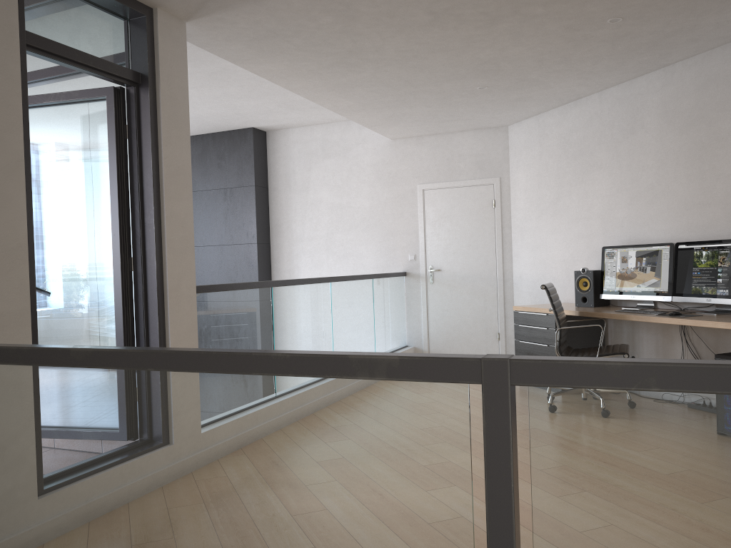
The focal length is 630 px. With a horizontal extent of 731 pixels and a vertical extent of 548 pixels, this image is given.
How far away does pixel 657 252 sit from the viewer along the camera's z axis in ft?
16.7

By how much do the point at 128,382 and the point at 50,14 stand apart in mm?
2399

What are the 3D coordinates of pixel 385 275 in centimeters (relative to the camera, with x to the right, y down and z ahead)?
(22, 2, 698)

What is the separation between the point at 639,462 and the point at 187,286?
10.2 feet

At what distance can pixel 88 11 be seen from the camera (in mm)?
3348

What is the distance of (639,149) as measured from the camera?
211 inches

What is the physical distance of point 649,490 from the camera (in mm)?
1110

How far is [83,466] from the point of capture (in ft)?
5.37

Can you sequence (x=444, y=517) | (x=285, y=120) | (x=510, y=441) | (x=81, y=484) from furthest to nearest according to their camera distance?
(x=285, y=120), (x=81, y=484), (x=444, y=517), (x=510, y=441)

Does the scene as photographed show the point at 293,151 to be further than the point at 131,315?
Yes

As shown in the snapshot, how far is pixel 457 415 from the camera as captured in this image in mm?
1241

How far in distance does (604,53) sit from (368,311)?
10.7 feet

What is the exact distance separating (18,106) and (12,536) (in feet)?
6.12

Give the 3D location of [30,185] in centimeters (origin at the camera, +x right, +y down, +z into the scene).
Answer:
(-151, -40, 285)

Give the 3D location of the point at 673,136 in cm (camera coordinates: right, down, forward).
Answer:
(245, -109, 503)

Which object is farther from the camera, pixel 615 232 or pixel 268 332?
pixel 615 232

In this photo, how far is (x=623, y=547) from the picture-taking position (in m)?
1.13

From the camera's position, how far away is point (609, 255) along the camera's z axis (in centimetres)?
550

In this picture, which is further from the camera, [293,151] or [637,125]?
[293,151]

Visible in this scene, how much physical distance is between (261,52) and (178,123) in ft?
3.31

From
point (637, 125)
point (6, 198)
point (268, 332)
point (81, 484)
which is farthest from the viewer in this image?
point (637, 125)

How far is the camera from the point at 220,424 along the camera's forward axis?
4.80 feet

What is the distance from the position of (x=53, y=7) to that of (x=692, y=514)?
3.42m
